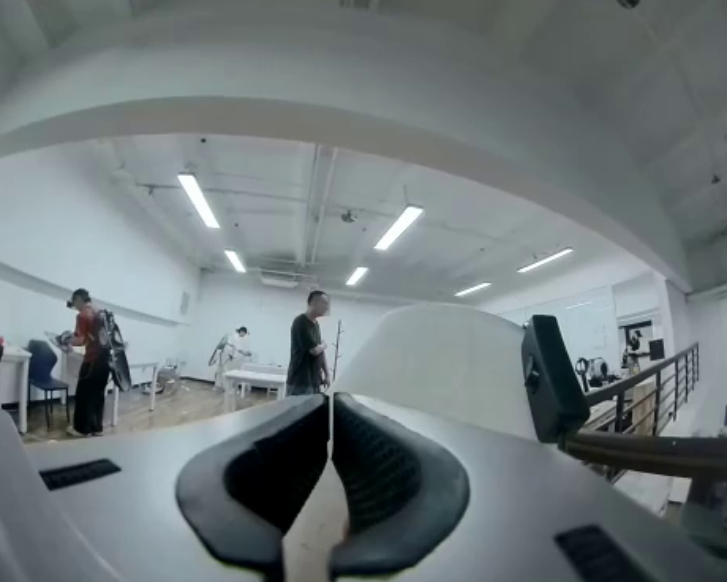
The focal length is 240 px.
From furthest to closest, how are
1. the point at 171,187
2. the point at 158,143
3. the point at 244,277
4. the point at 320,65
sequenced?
the point at 244,277 → the point at 171,187 → the point at 158,143 → the point at 320,65

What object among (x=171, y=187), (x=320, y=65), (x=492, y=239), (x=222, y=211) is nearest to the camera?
(x=320, y=65)

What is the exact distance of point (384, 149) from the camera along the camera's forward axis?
110.5 cm

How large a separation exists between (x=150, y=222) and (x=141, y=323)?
2103 mm

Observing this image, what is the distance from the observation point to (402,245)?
17.649 feet

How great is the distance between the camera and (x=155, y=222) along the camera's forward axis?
3.59 m

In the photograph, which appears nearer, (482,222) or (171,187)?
(171,187)

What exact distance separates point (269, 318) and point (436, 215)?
486.6 cm

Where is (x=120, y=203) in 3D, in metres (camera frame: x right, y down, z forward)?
(-3.865, -1.383, 2.543)

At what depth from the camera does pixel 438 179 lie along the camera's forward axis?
3.23 m

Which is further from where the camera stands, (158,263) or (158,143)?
(158,263)

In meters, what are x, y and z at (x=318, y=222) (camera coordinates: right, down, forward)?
(-0.840, -1.306, 4.354)

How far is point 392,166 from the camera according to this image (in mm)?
3031

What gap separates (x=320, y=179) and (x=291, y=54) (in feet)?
7.91

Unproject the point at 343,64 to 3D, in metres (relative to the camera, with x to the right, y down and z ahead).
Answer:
(-0.063, -1.135, 0.910)

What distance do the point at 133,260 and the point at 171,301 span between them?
5.930 feet

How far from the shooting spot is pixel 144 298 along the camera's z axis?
11.930ft

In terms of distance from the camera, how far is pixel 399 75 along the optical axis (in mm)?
987

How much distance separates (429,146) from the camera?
1.07 meters

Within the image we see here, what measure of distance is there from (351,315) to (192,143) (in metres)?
5.30

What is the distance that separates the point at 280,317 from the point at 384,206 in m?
4.11

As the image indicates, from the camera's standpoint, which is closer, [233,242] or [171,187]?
[171,187]

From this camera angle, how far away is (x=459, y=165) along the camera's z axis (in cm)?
118.7
